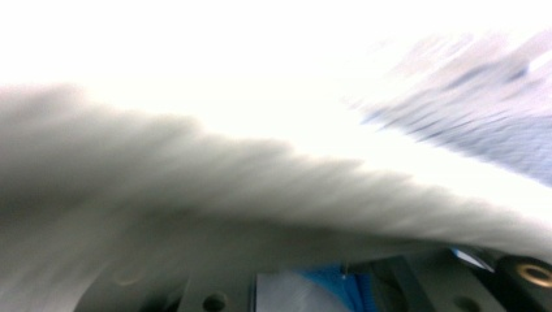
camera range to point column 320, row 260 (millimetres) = 76
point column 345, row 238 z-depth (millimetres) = 78
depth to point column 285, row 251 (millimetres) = 75
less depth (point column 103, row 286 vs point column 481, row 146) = point column 103, row 286
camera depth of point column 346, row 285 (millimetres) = 78
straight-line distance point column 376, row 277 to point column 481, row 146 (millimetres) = 77
